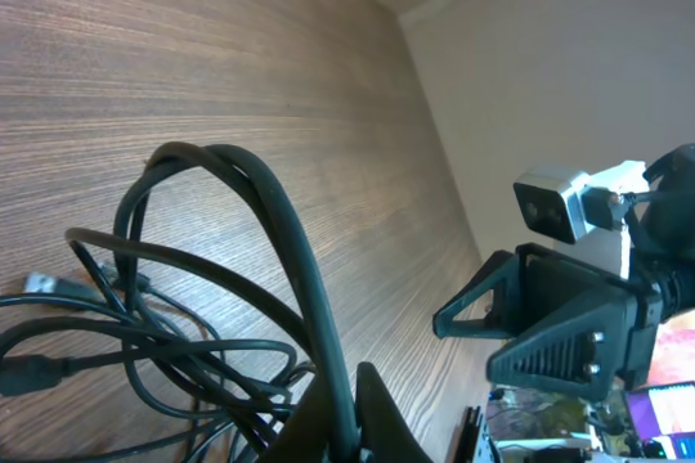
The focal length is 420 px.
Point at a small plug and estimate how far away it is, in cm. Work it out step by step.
Position in the image: (30, 373)
Edges: (27, 355), (30, 391)
Size in pixels = √((30 - 27)² + (391 - 355)²) = 36 px
True size ≈ 1.7 cm
Distance from the camera = focal length × true size / size in pixels = 420 × 1.7 / 36 = 19.8 cm
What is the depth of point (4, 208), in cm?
20.4
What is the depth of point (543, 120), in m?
0.853
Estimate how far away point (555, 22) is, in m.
0.812
